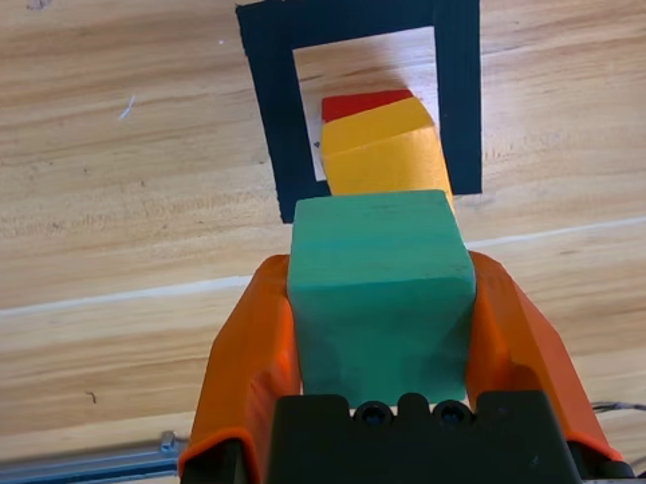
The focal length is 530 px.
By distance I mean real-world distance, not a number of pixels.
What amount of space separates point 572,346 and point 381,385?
0.233 meters

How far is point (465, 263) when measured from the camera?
11.2 centimetres

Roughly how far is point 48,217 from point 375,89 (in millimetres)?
173

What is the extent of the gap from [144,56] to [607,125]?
21.7 cm

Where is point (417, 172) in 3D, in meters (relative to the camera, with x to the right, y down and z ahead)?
(0.031, -0.023, 0.173)

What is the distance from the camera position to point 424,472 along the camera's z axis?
0.067m

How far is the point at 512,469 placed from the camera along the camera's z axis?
0.217 ft

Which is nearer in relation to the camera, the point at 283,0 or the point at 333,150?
the point at 333,150

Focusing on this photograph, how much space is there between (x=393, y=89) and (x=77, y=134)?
14.7cm

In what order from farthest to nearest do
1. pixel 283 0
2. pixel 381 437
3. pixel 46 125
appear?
pixel 46 125, pixel 283 0, pixel 381 437

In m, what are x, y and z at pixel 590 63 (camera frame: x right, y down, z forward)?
(0.122, -0.081, 0.233)

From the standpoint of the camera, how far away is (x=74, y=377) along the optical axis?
1.041 ft

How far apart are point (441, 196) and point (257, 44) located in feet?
0.439

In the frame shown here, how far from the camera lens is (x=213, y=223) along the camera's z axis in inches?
10.64

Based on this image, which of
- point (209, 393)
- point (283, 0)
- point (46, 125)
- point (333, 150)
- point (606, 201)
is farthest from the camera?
point (606, 201)

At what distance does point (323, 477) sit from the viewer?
67 mm

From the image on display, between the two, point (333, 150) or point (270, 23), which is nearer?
point (333, 150)

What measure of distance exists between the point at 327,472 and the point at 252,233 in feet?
0.694

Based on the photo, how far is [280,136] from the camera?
0.817 ft

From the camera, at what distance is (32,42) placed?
229 millimetres

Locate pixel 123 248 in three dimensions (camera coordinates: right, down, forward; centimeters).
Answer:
(-10.3, 0.3, 27.7)

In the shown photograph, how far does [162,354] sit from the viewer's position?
1.018 feet

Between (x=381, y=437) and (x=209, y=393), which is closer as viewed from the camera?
(x=381, y=437)
